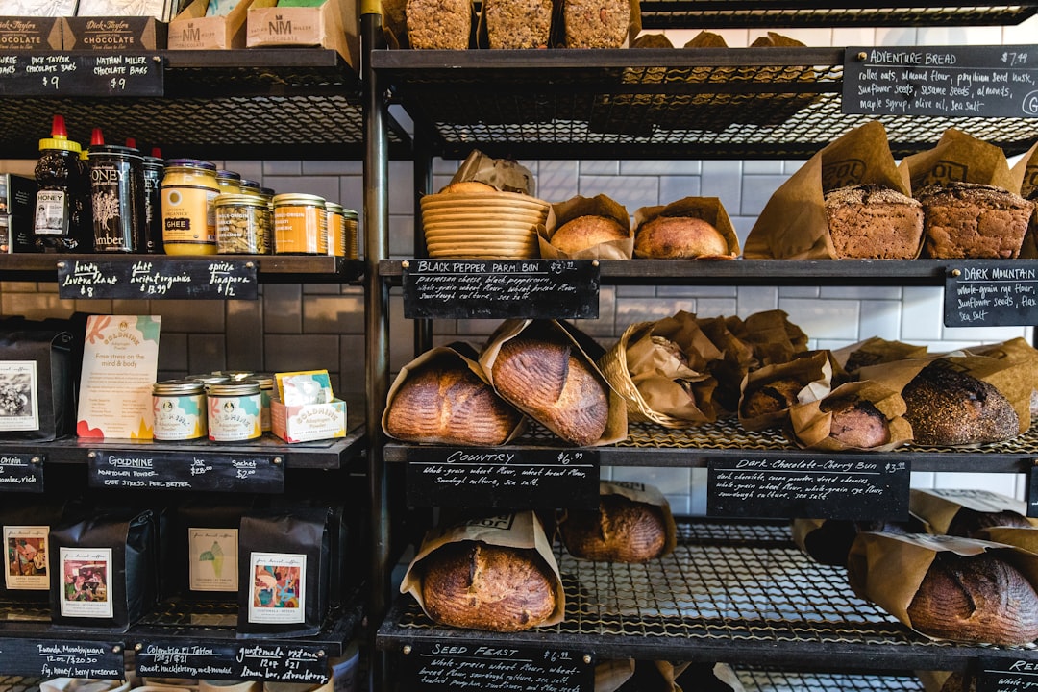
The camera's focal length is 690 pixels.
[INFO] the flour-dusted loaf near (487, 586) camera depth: 94.2 centimeters.
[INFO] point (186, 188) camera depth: 93.7 centimeters.
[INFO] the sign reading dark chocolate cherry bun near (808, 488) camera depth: 91.1 centimeters.
